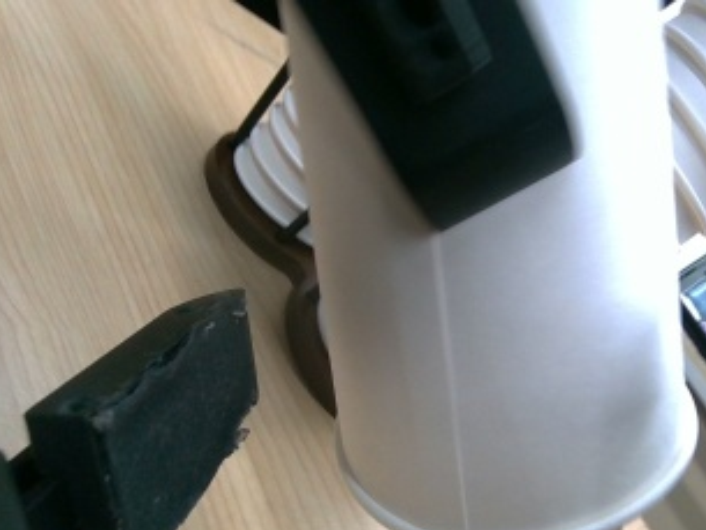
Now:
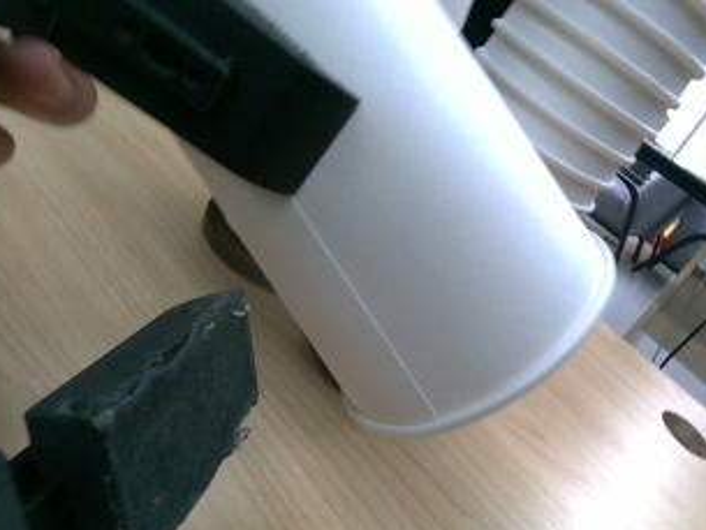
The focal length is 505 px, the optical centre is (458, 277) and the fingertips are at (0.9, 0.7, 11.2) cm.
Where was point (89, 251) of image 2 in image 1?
[77, 148]
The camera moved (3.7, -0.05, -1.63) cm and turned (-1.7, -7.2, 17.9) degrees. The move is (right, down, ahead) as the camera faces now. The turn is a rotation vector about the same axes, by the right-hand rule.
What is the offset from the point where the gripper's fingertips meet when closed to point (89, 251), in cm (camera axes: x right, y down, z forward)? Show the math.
In image 1: (77, 148)
Lens distortion: small
Corrected for the turn = (77, 148) rotated by (1.7, 7.2, -17.9) degrees = (145, 248)
Shift in x = 145 - 89 = 56 px
Pixels from centre = 145 - 458 = -313 px
Depth = (focal length * move right - pixels from centre * move ahead) / shift = (505 * 3.7 - (-313) * (-1.63)) / 56 = (1868.5 - 510.19) / 56 = 1358.31 / 56 = 24.3 cm
Right of the camera ≈ -18.0 cm
Down from the camera ≈ -1.3 cm
From the fingertips = (right, down, depth) - fingertips = (-18.0, -1.3, 24.3) - (0.9, 0.7, 11.2) = (-18.9, -2.0, 13.1) cm
Between the fingers? no
